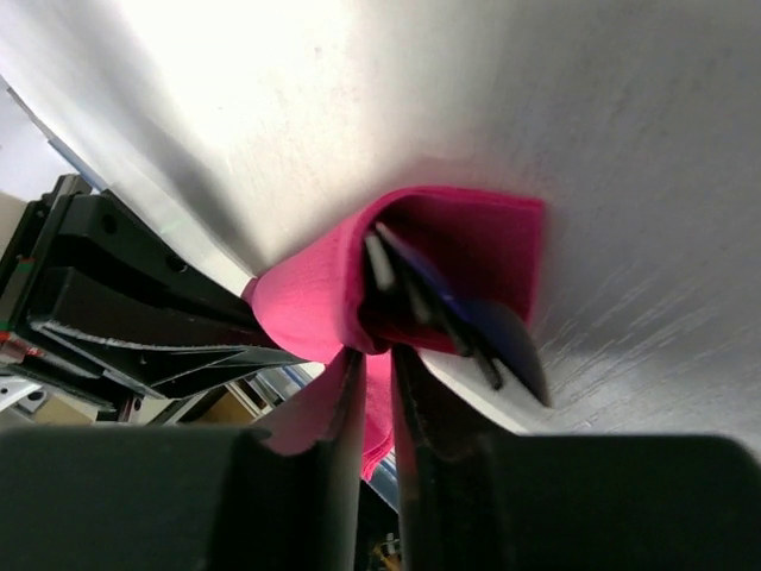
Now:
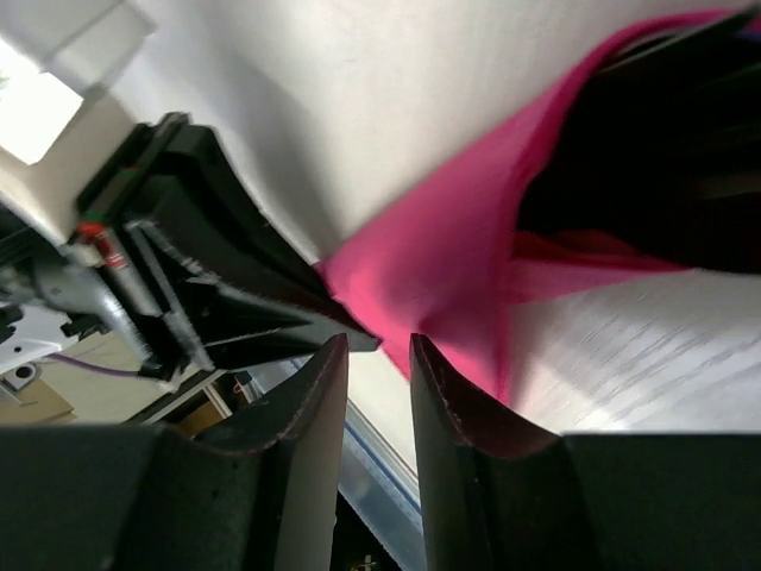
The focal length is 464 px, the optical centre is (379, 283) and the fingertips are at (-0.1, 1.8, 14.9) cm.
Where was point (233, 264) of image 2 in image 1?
[152, 326]
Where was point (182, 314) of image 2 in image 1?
[119, 371]
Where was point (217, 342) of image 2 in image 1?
[161, 381]
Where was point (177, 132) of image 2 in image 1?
[70, 207]
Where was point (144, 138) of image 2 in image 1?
[40, 215]
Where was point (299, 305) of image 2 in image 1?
[226, 343]
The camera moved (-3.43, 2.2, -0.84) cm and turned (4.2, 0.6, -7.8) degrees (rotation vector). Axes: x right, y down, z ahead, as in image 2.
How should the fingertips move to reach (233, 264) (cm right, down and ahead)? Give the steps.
Same point in image 1: (152, 326)
Lens distortion: small
Corrected for the turn = (152, 326) rotated by (-4.2, -0.6, 7.8) degrees = (138, 329)
Parallax in x = 138 - 233 = -95 px
Pixels from centre = 138 - 379 = -241 px
Depth = (focal length · move right - pixels from centre · move ahead) / parallax = (464 · (-3.43) - (-241) · (-0.84)) / (-95) = (-1591.52 - 202.44) / (-95) = -1793.96 / (-95) = 18.9 cm
Right of the camera = (x - centre x) · depth / focal length = (233 - 379) · 18.9 / 464 = -5.9 cm
Down from the camera = (y - centre y) · depth / focal length = (264 - 283) · 18.9 / 464 = -0.8 cm
From the fingertips = (right, down, depth) - fingertips = (-5.9, -0.8, 18.9) - (-0.1, 1.8, 14.9) = (-5.8, -2.6, 4.0) cm
Would closing now pinch that exact spot? no
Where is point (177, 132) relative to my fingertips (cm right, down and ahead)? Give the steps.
Same point in image 1: (70, 207)
Lens distortion: small
Corrected for the turn = (70, 207) rotated by (-4.2, -0.6, 7.8) degrees = (78, 200)
Parallax in x = 78 - 177 = -99 px
Pixels from centre = 78 - 379 = -301 px
Depth = (focal length · move right - pixels from centre · move ahead) / parallax = (464 · (-3.43) - (-301) · (-0.84)) / (-99) = (-1591.52 - 252.84) / (-99) = -1844.36 / (-99) = 18.6 cm
Right of the camera = (x - centre x) · depth / focal length = (177 - 379) · 18.6 / 464 = -8.1 cm
Down from the camera = (y - centre y) · depth / focal length = (132 - 283) · 18.6 / 464 = -6.1 cm
From the fingertips = (right, down, depth) - fingertips = (-8.1, -6.1, 18.6) - (-0.1, 1.8, 14.9) = (-8.0, -7.9, 3.7) cm
Would closing now pinch that exact spot? no
